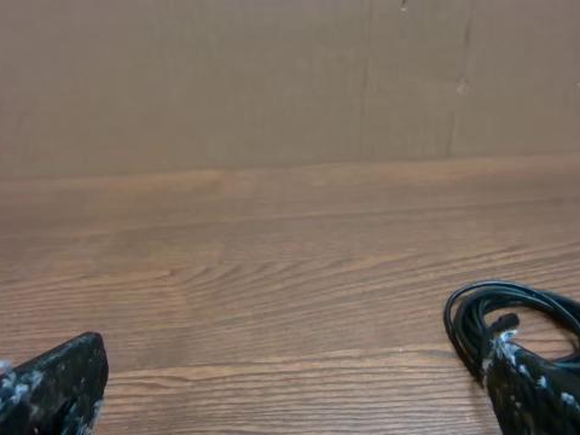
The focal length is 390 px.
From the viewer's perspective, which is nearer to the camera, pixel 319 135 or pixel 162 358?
pixel 162 358

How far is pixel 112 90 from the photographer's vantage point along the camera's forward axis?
556mm

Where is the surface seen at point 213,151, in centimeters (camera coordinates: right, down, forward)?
(-11.7, -10.1, 60.8)

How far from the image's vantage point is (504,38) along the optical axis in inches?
21.73

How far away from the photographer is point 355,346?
0.306 metres

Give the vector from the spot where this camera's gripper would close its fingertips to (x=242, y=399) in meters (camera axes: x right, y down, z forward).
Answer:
(-0.035, 0.091, 0.176)

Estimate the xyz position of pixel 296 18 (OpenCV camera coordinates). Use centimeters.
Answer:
(0.9, -26.7, 52.5)

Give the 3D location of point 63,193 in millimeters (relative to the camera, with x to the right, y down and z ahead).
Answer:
(-318, -33, 560)

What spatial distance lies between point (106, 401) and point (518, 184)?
54.9cm

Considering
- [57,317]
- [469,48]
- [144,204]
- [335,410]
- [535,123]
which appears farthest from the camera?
[535,123]

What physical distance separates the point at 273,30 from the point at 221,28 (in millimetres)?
69

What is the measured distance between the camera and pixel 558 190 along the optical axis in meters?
0.519

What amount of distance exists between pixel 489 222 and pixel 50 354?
0.470 meters

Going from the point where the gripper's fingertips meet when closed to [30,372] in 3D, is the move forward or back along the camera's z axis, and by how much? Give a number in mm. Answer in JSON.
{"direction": "back", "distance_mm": 23}

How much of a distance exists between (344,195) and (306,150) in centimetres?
12.7

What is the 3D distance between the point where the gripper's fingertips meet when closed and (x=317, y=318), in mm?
245

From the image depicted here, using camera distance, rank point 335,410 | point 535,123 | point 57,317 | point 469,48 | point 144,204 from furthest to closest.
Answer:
point 535,123, point 469,48, point 144,204, point 57,317, point 335,410

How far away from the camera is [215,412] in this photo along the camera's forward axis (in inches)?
10.34

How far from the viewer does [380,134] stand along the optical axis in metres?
0.612

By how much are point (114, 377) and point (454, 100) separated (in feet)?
1.873

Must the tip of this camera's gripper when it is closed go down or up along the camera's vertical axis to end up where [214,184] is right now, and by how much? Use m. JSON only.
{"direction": "up", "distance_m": 0.082}

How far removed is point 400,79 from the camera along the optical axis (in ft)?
1.878

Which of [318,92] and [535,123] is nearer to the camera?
[318,92]

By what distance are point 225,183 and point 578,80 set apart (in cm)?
56.6

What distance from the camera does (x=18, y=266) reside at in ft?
1.360

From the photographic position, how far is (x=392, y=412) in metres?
0.257

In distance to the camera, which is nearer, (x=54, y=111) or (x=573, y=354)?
(x=573, y=354)
